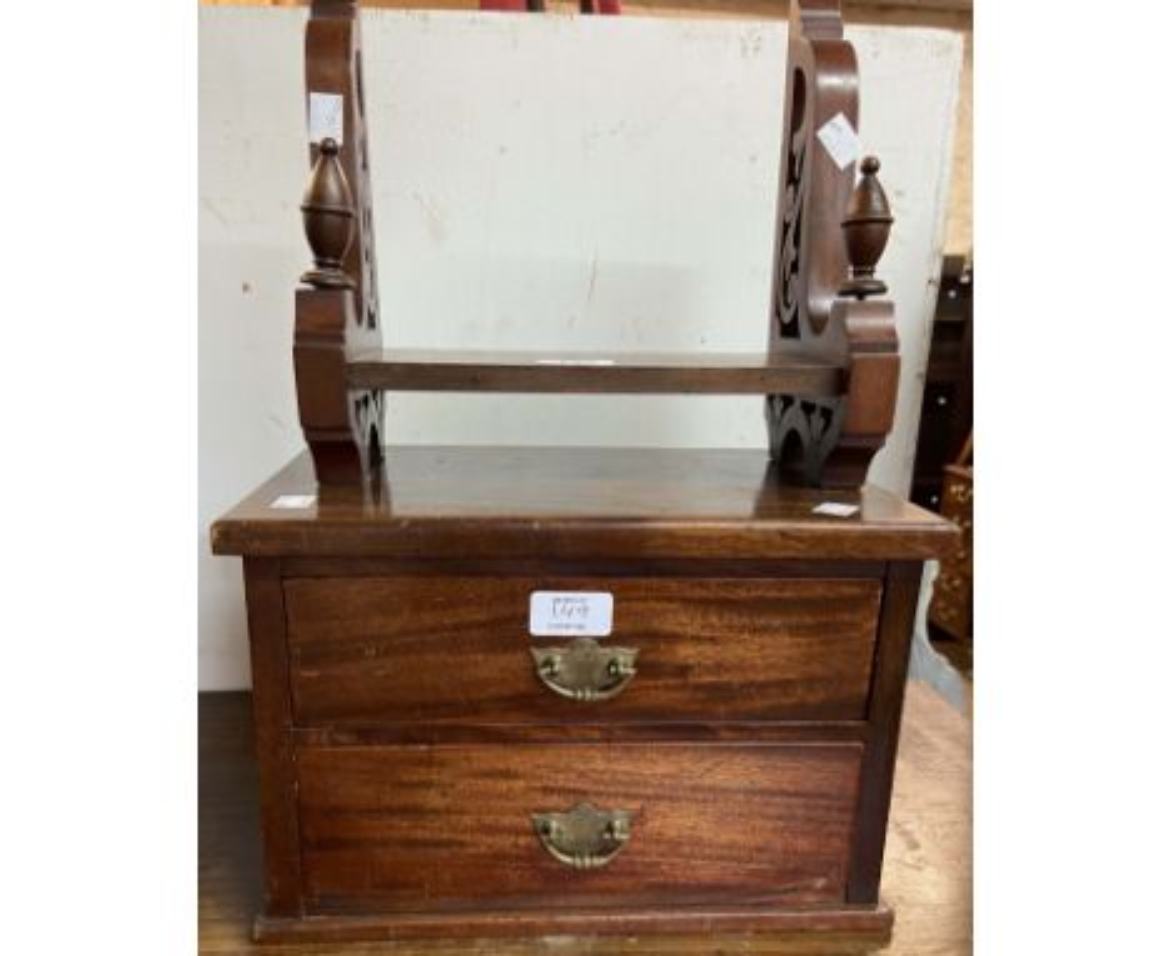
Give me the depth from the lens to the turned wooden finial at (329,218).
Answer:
60.6 centimeters
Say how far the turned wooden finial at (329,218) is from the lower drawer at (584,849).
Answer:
43.4 centimeters
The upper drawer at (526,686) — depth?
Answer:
61.2 centimeters
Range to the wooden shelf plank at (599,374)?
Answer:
63.7 centimeters
